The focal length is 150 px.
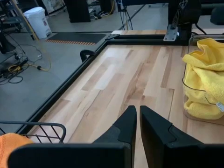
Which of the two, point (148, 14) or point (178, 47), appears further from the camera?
point (148, 14)

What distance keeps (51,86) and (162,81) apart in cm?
193.4

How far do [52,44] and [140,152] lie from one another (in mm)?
3414

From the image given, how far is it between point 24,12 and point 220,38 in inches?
162.31

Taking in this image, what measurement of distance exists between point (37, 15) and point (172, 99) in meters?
3.94

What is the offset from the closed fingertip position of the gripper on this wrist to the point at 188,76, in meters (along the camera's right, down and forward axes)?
(0.156, -0.037, 0.224)

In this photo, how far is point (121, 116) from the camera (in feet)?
0.28

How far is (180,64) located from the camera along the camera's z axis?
523mm

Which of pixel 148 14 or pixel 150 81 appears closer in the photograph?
pixel 150 81

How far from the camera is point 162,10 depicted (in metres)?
3.61

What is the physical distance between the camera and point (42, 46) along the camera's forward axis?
3.38 meters

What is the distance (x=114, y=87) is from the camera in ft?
1.66

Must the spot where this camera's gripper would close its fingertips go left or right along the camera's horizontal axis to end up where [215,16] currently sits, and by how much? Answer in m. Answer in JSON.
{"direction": "right", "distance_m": 0.158}

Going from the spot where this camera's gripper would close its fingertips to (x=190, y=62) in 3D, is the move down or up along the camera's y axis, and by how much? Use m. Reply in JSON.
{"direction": "up", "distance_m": 0.071}

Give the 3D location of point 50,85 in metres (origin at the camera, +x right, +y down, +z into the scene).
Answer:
(-0.850, 0.017, 2.160)

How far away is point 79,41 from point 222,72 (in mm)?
3133

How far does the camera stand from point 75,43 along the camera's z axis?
314.7 cm

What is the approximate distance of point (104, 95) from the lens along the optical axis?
1.586 feet

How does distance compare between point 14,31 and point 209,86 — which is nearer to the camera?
point 209,86

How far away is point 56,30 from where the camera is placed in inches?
161.23

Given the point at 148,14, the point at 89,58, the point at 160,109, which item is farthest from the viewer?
the point at 148,14

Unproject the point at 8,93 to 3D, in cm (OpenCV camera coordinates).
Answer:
(-143.2, 14.0, 220.4)

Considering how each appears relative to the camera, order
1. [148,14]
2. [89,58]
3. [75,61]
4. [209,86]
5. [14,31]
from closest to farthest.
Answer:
[209,86]
[89,58]
[75,61]
[148,14]
[14,31]

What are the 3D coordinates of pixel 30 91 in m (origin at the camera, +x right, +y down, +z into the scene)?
(-1.117, 0.100, 2.153)

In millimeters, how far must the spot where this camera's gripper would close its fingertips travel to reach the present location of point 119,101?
343

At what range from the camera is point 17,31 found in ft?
14.45

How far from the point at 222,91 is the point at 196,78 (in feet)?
0.22
